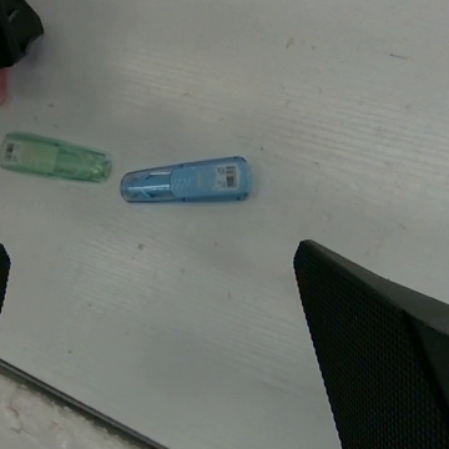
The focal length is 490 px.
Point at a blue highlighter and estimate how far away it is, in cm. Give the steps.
Pixel: (186, 181)
Edge pixels: (121, 181), (251, 178)
Apparent size = √((251 - 121)² + (181 - 178)²) = 130 px
Actual size ≈ 8.5 cm
Depth = focal length × actual size / apparent size = 490 × 8.5 / 130 = 32.0 cm
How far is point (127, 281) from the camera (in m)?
0.328
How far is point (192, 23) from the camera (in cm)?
32.7
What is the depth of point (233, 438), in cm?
29.7
